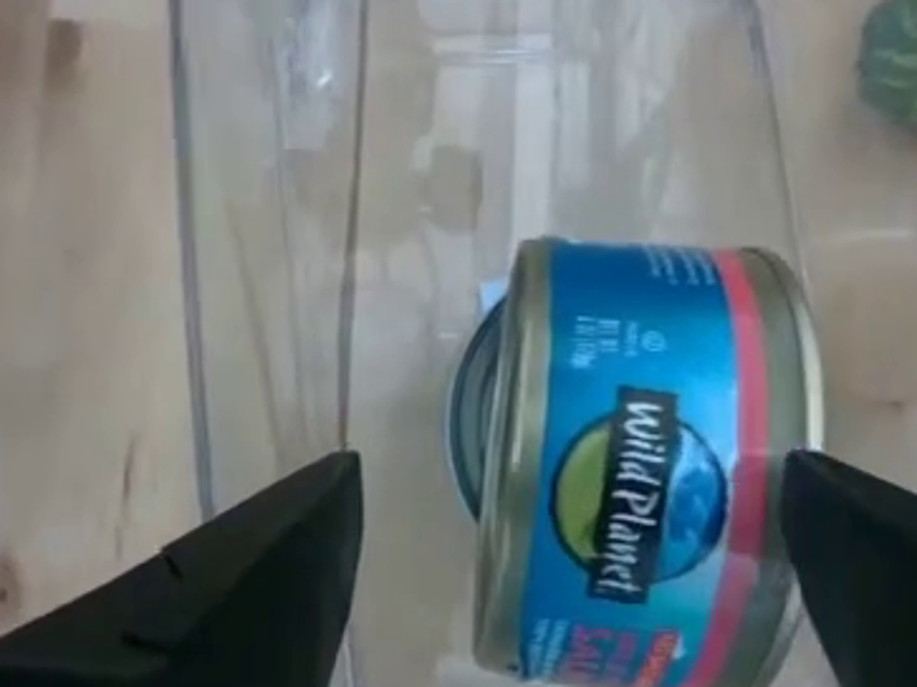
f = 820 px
**Question:** How far do I shift left or right to line up with the blue-labelled round tin can at (637,503)?
**Answer:** 0.9 cm to the right

**Question:** Let me know the depth of the blue-labelled round tin can at (637,503).
**Answer:** 11.5 cm

